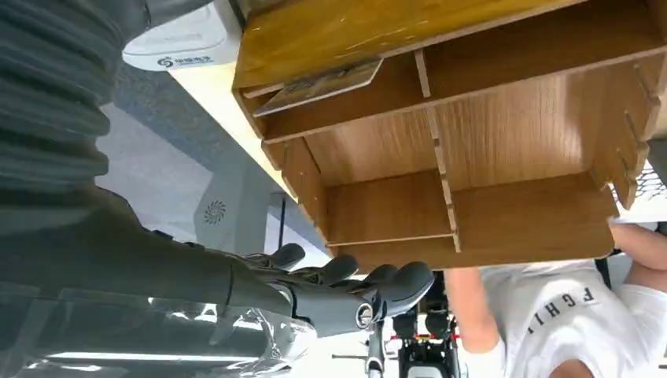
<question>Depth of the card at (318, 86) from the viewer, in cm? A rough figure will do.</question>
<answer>Estimated at 16 cm.</answer>
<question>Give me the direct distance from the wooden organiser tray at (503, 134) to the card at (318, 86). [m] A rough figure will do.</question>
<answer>Around 0.14 m.</answer>
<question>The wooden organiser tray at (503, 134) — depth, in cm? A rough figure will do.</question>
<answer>It's roughly 23 cm from the lens.</answer>
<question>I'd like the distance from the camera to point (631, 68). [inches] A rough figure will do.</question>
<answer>About 7 in from the camera.</answer>
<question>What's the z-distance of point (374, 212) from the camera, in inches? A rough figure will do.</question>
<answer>Estimated at 10 in.</answer>
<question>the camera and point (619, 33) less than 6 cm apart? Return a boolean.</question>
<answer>false</answer>
